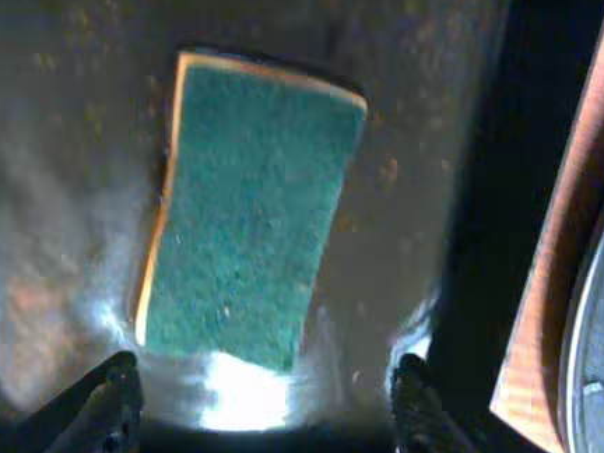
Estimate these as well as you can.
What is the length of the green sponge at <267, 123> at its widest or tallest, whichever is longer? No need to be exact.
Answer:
It's about 86 mm long.
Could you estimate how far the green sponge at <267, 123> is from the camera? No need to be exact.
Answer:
Roughly 124 mm from the viewpoint.
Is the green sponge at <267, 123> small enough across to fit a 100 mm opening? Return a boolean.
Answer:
true
